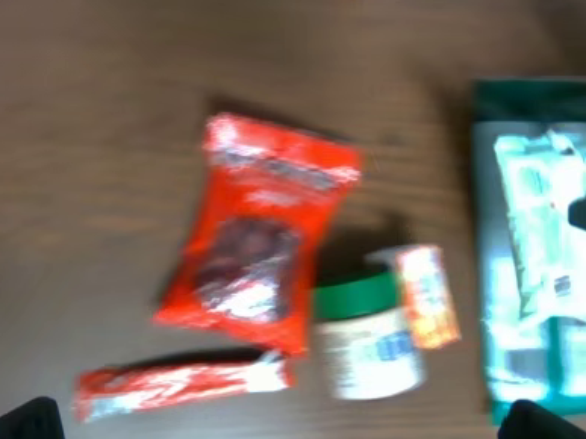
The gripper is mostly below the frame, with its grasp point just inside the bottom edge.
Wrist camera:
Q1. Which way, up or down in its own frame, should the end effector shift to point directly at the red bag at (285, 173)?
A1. down

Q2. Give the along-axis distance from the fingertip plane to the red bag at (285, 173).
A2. 0.273 metres

